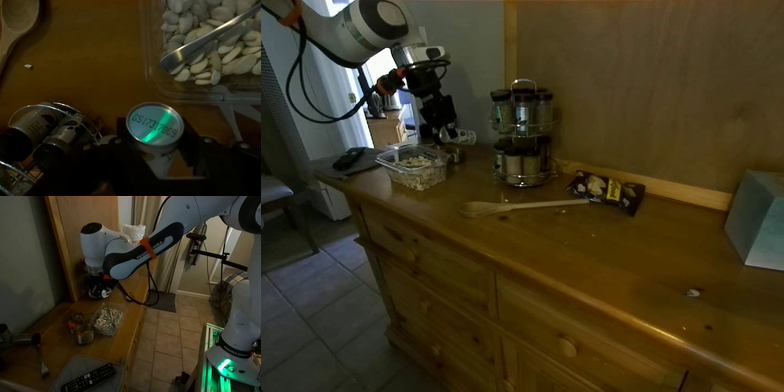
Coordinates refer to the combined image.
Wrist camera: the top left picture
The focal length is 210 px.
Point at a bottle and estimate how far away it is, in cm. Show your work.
Position in the image: (155, 124)
Edge pixels: (126, 127), (176, 147)
Span in the image = sqrt((176 - 126)^2 + (147 - 127)^2) = 54 px
Actual span ≈ 3.6 cm
Distance from the camera = focal length * actual span / span in the image = 210 * 3.6 / 54 = 14.0 cm
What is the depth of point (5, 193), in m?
0.189
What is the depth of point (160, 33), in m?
0.242
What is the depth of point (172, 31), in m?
0.200
